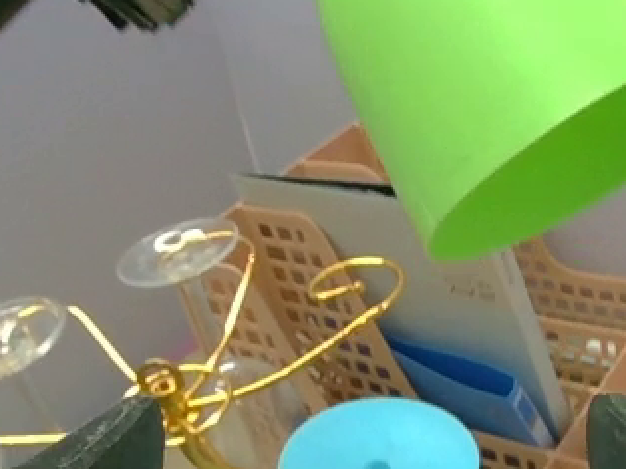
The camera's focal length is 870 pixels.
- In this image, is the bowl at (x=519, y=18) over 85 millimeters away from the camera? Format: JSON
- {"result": true}
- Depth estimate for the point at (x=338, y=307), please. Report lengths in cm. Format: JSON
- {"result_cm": 69.0}
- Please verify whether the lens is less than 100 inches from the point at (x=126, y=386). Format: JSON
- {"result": true}
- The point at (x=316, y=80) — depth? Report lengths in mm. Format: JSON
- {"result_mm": 983}
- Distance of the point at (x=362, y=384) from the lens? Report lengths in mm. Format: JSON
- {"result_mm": 718}
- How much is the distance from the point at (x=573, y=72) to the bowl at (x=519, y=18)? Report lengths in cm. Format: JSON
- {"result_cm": 1.4}
